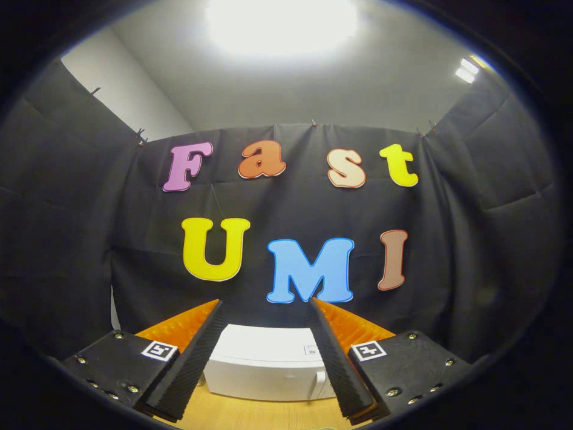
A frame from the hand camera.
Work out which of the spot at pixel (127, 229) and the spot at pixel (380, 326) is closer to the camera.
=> the spot at pixel (380, 326)
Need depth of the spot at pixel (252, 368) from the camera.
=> 32.9 centimeters
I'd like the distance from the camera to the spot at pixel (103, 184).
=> 67.0 centimeters
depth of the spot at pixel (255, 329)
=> 59.4 centimeters
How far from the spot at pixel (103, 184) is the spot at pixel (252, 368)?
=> 109.9 centimeters
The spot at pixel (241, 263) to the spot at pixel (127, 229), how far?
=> 63.5 centimeters
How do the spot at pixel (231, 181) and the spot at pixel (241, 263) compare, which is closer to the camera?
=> the spot at pixel (241, 263)
